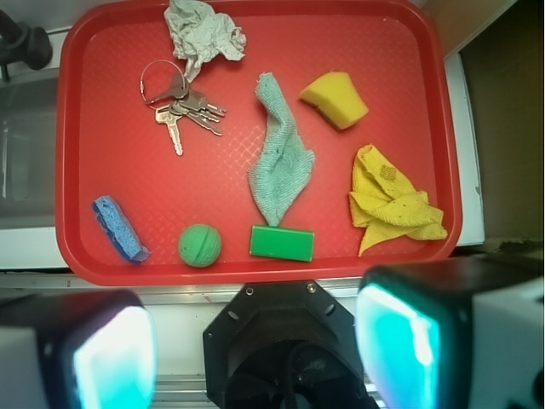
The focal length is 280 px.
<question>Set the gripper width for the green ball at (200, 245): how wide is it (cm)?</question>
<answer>Approximately 3.9 centimetres.</answer>
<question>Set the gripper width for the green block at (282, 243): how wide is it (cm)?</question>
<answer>Approximately 2.9 centimetres.</answer>
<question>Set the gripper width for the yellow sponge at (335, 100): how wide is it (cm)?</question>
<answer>Approximately 4.0 centimetres.</answer>
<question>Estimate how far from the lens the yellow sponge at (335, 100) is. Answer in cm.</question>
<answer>Approximately 26.4 centimetres.</answer>
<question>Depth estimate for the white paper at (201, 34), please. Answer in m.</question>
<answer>Approximately 0.262 metres.</answer>
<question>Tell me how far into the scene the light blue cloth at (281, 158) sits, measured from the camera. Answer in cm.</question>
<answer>Approximately 26.9 centimetres.</answer>
